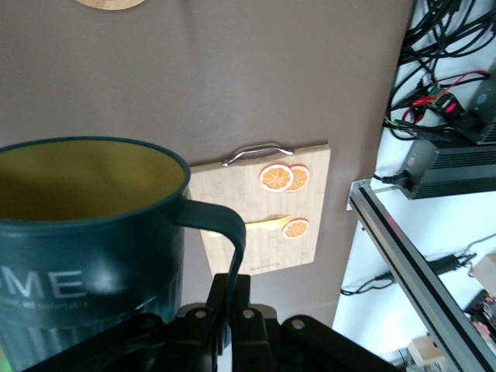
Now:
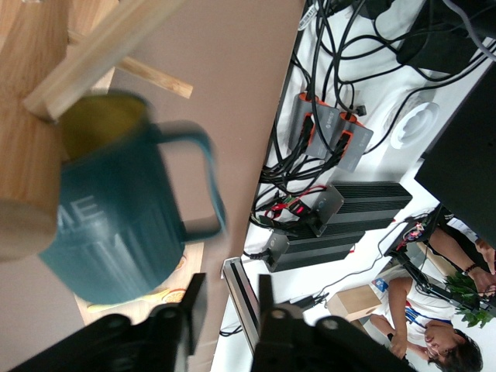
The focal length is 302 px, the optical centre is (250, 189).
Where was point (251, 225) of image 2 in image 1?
[384, 135]
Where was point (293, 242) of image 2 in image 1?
[443, 150]
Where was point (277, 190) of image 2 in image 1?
[422, 75]
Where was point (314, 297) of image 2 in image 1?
[457, 257]
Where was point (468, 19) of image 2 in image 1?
out of view
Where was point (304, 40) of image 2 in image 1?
out of view
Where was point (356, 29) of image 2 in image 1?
out of view
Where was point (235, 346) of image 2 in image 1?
[357, 313]
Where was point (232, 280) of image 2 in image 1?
[363, 205]
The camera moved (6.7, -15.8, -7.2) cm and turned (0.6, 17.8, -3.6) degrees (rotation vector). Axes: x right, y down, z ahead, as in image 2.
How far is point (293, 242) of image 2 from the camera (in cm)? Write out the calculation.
Match in image 1: (443, 150)
Lens distortion: small
Without the rotation = (443, 150) rotated by (-0.6, -17.8, 3.6) degrees = (331, 166)
Disparity in y = 166 - 242 = -76 px
Pixels from centre = 166 - 189 = -23 px
Depth = (focal length * move down - pixels from centre * move ahead) / disparity = (302 * (-15.8) - (-23) * (-7.2)) / (-76) = (-4771.6 - 165.6) / (-76) = -4937.2 / (-76) = 65.0 cm
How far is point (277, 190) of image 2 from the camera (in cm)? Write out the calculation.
Match in image 1: (422, 75)
Lens distortion: small
Without the rotation = (422, 75) rotated by (-0.6, -17.8, 3.6) degrees = (319, 98)
Disparity in y = 98 - 190 = -92 px
Pixels from centre = 98 - 189 = -91 px
Depth = (focal length * move down - pixels from centre * move ahead) / disparity = (302 * (-15.8) - (-91) * (-7.2)) / (-92) = (-4771.6 - 655.2) / (-92) = -5426.8 / (-92) = 59.0 cm
